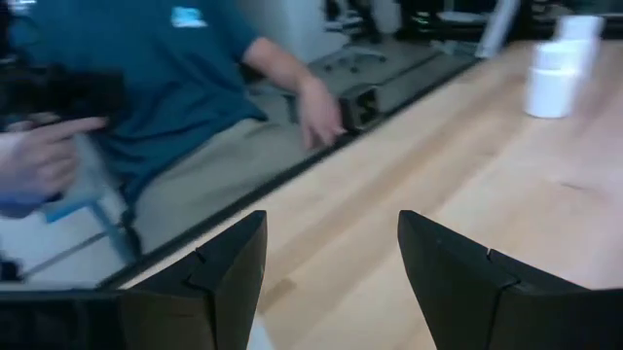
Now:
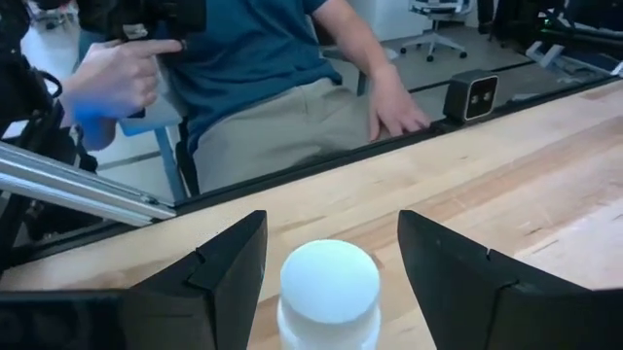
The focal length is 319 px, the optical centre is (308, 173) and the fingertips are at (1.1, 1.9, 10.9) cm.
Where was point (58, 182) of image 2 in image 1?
out of view
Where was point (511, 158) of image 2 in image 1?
[399, 155]
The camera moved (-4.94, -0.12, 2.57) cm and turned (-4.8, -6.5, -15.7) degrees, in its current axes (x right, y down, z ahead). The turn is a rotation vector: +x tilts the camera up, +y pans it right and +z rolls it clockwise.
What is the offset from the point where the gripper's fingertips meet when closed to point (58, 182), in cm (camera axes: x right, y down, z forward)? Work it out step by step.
In image 1: out of view, so can't triangulate
Depth by eye ≈ 19.5 cm
Right of the camera ≈ -15.5 cm
Down from the camera ≈ 0.6 cm
Offset = (right, down, depth) - fingertips = (-15.5, 0.6, 19.5) - (1.1, 1.9, 10.9) = (-16.6, -1.3, 8.6) cm
Would the fingertips close on that exact spot? no
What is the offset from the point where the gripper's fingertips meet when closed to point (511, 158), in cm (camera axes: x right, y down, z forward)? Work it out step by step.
In image 1: (399, 155)
Lens distortion: small
Corrected for the turn = (399, 155) rotated by (4.8, 6.5, 15.7) degrees = (445, 159)
Shift in x = 445 - 511 = -66 px
Pixels from centre = 445 - 308 = 137 px
Depth = (focal length * move right - pixels from centre * move ahead) / shift = (319 * (-4.94) - 137 * 2.57) / (-66) = (-1575.86 - 352.09) / (-66) = -1927.95 / (-66) = 29.2 cm
Right of the camera ≈ 18.8 cm
Down from the camera ≈ -1.3 cm
Offset = (right, down, depth) - fingertips = (18.8, -1.3, 29.2) - (1.1, 1.9, 10.9) = (17.7, -3.2, 18.3) cm
Would the fingertips close on that exact spot? no
